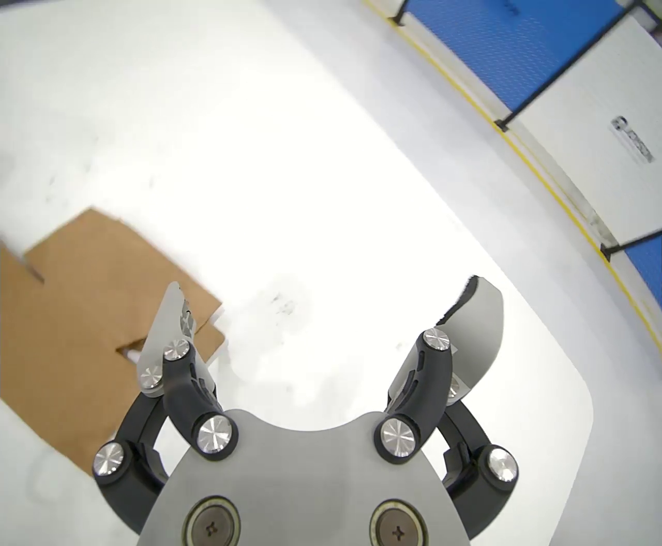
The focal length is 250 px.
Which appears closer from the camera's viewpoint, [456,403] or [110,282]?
[456,403]

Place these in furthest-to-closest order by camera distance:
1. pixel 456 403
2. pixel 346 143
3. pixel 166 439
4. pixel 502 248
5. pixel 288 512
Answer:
1. pixel 502 248
2. pixel 346 143
3. pixel 166 439
4. pixel 456 403
5. pixel 288 512

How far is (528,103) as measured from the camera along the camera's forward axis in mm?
1858

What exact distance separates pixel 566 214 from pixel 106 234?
288.3 cm

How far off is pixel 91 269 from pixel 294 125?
293 mm

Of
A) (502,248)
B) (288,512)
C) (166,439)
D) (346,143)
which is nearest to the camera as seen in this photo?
(288,512)

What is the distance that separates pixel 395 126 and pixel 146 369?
1.87 m

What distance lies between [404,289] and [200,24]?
508mm

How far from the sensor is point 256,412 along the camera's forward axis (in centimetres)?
21.5

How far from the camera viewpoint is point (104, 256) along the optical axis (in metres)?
0.21

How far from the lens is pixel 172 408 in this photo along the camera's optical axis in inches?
2.73

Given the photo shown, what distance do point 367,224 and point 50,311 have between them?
317 mm

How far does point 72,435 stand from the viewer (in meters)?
0.18

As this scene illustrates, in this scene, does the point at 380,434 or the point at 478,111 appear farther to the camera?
the point at 478,111

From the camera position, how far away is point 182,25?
1.174 feet

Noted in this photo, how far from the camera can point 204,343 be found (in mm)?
220

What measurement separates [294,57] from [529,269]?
180.1 cm

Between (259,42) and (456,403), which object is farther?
(259,42)

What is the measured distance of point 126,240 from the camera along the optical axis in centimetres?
22.3

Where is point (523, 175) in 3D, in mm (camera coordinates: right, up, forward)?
(1737, 774, 1832)

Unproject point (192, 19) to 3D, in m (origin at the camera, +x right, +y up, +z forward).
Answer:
(-0.179, 0.403, 0.369)

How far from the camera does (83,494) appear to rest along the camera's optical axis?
0.17 metres

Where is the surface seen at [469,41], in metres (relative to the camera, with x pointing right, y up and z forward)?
(1.390, 1.958, 1.875)
